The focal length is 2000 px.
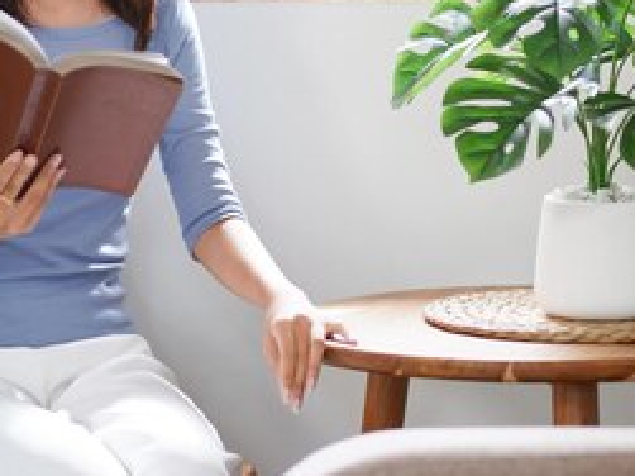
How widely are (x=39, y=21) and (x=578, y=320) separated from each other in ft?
2.22

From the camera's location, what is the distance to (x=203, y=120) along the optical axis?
226cm

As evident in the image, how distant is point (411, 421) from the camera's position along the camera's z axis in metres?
2.56

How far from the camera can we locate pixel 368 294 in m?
2.50

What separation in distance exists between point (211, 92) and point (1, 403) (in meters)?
0.61

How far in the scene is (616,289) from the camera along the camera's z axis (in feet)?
6.75

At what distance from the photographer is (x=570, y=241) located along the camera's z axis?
2.07 meters

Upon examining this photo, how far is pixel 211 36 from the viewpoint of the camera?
2.47 metres

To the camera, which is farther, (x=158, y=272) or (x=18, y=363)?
(x=158, y=272)

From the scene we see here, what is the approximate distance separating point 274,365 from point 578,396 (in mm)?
308

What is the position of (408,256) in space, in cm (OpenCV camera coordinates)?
(11, 2, 253)

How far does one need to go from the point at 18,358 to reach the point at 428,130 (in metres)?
0.66

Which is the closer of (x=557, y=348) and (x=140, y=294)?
(x=557, y=348)

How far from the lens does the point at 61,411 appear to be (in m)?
2.08

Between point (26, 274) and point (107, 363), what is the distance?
13cm

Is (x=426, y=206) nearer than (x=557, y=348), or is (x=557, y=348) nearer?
(x=557, y=348)

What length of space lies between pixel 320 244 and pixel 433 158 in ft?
0.59

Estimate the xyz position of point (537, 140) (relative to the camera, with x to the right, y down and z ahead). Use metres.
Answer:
(0.23, -0.10, 2.04)

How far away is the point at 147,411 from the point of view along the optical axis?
2.03m

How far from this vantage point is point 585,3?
6.56 feet

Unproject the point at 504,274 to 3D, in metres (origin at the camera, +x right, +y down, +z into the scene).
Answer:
(0.24, 0.05, 2.54)
